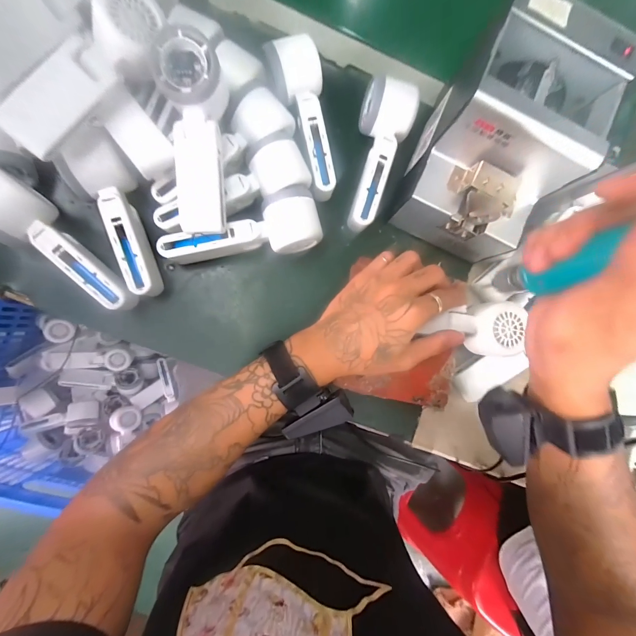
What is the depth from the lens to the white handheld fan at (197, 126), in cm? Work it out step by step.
Opposite edges: (180, 25), (217, 234)
Real span across the view ≈ 20.5 cm
Span in pixels = √((217 − 180)² + (234 − 25)²) = 212 px
Focal length ≈ 310 px
Depth = focal length × real span / span in pixels = 310 × 20.5 / 212 = 30.0 cm
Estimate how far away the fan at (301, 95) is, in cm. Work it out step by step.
Opposite edges: (281, 37), (329, 199)
Real span across the view ≈ 19.0 cm
Span in pixels = √((329 − 281)² + (199 − 37)²) = 169 px
Depth = focal length × real span / span in pixels = 310 × 19.0 / 169 = 34.9 cm
